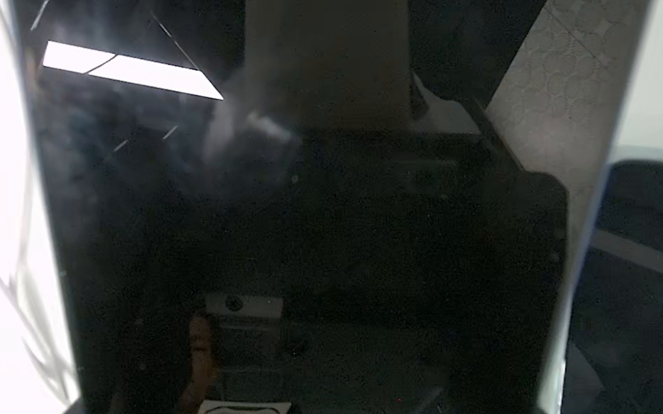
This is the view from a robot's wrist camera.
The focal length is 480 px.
By my estimate, pixel (608, 178) is 132 mm from the camera.
Pixel (32, 404) lies at roughly 185 mm from the camera.
Measured from the camera, pixel (641, 102) is 135 mm away.
Of pixel (658, 76) and pixel (25, 214), the one farther from the camera is pixel (25, 214).
Between pixel (32, 404) and pixel (613, 346), the distance is 197 mm.
Pixel (25, 214) and pixel (658, 76) are 208 mm apart.
In camera coordinates, pixel (629, 159) has a depth of 131 mm.
